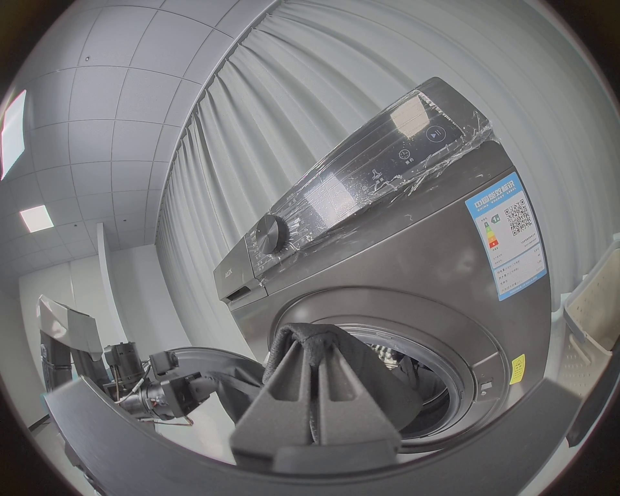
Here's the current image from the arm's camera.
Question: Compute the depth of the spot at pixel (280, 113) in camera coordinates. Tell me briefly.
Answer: Around 84.5 centimetres.

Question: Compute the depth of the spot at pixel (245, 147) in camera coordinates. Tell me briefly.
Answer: Around 99.2 centimetres.

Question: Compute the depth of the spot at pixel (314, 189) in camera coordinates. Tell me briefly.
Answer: Around 20.8 centimetres.

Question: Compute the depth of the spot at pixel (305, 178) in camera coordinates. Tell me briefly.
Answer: Around 21.8 centimetres.

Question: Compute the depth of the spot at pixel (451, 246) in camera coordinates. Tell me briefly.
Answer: Around 13.5 centimetres.

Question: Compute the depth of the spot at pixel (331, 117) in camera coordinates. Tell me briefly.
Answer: Around 69.9 centimetres.

